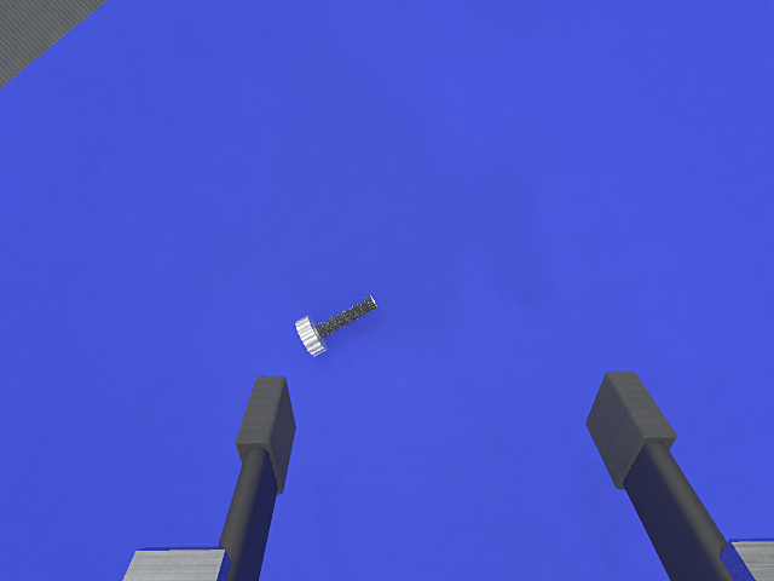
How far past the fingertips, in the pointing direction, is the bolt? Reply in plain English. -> The axial distance from the jaws to the bolt is 4.0 cm.
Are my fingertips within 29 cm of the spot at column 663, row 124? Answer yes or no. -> Yes
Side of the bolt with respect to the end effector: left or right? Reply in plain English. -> Relative to the gripper, the bolt is on the left.
